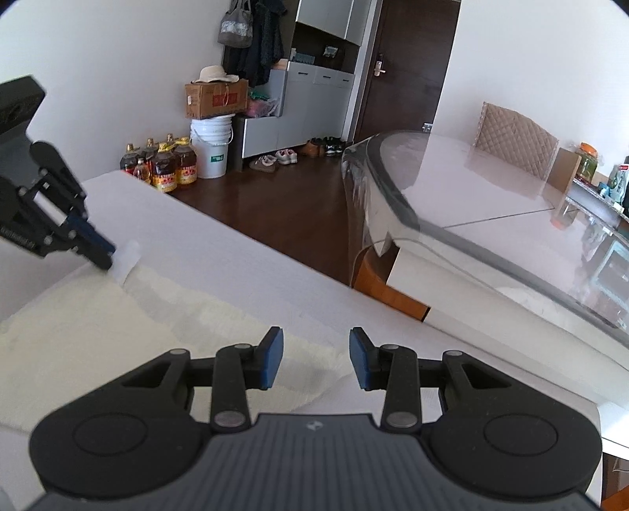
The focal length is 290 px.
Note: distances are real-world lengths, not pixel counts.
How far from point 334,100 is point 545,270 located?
10.088 ft

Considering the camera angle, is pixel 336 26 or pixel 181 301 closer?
pixel 181 301

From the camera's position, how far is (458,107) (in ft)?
4.21

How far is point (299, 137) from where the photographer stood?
2586mm

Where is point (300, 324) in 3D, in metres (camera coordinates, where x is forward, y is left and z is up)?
(0.241, 0.013, -0.049)

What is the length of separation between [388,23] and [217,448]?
3749 mm

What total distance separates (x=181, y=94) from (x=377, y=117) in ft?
7.40

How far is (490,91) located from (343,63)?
2217 mm

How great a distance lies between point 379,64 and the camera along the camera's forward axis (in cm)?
270.5

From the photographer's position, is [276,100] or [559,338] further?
[276,100]

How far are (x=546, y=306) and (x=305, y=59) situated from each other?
3.05m

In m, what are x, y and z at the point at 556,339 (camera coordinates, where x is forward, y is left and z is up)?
(0.160, -0.182, -0.055)

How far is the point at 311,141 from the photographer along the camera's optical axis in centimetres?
273.3

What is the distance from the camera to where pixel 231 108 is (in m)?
1.81

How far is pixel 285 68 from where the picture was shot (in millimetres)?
1940

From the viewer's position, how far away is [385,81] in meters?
2.79

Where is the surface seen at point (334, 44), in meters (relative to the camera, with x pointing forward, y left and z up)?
(2.510, -0.210, 2.422)

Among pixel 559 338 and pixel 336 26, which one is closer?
pixel 559 338

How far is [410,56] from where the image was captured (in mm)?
2495

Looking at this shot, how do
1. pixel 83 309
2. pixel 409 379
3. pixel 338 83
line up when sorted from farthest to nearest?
pixel 338 83
pixel 83 309
pixel 409 379

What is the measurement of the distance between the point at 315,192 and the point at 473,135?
1.18 meters

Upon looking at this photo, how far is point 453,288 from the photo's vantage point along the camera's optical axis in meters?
0.20

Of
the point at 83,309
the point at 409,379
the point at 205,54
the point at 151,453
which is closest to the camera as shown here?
the point at 151,453
